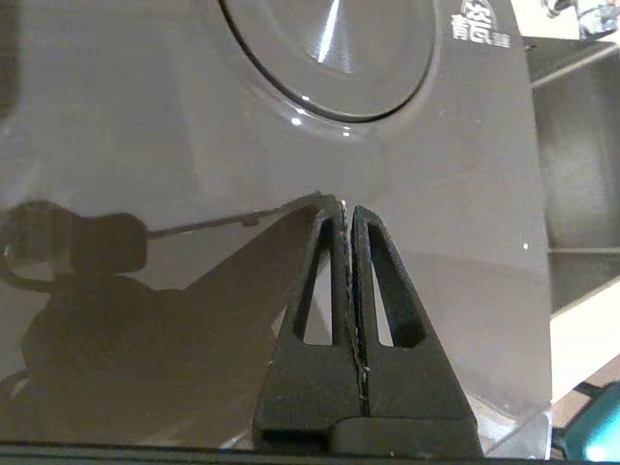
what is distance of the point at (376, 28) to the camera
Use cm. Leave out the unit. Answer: 17.0
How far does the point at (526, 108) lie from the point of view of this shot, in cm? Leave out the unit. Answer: 22.1
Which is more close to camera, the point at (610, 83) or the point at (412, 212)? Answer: point at (412, 212)
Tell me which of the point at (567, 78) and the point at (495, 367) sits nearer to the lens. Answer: point at (495, 367)
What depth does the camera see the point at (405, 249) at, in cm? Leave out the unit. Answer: 18.0
